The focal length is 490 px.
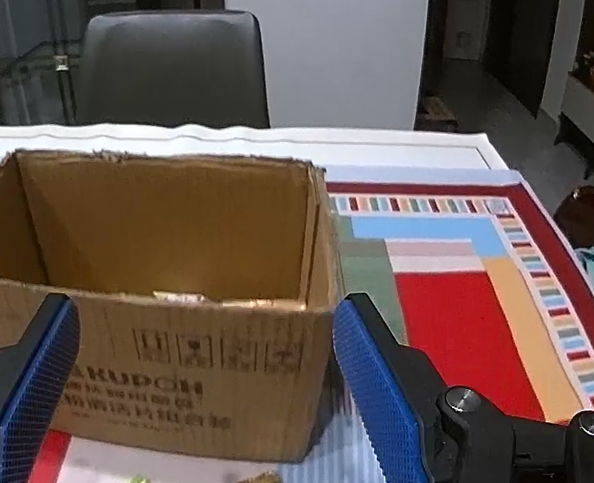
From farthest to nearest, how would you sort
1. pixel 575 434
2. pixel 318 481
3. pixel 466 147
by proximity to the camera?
pixel 466 147
pixel 318 481
pixel 575 434

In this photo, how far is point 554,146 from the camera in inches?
91.54

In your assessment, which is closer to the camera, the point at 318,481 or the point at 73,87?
the point at 318,481

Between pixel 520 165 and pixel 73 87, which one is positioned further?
pixel 520 165

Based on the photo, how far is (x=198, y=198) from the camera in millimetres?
348

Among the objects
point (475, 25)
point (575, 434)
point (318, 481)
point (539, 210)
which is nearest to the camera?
point (575, 434)

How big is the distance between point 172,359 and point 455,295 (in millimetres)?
301

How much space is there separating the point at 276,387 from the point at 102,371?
9.4cm

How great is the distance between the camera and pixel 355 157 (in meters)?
0.652

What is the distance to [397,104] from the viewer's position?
147.0 centimetres

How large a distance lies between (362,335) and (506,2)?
3.485 m

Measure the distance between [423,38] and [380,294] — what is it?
1133 mm

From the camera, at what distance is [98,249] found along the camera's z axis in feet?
1.233

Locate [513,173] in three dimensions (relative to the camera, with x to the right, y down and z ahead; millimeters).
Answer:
(308, -84, 640)

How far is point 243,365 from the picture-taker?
23.7cm

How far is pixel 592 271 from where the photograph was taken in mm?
692

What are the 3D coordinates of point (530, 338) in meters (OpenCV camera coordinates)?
(0.214, 0.093, 0.407)

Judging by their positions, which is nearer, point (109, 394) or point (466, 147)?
point (109, 394)

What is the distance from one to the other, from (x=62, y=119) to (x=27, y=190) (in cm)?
148.9

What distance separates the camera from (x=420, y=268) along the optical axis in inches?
18.83

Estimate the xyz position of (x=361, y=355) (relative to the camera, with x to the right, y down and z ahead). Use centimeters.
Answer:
(1.5, 2.7, 11.2)

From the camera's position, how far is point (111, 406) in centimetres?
26.9

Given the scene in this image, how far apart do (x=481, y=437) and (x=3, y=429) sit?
0.084 metres
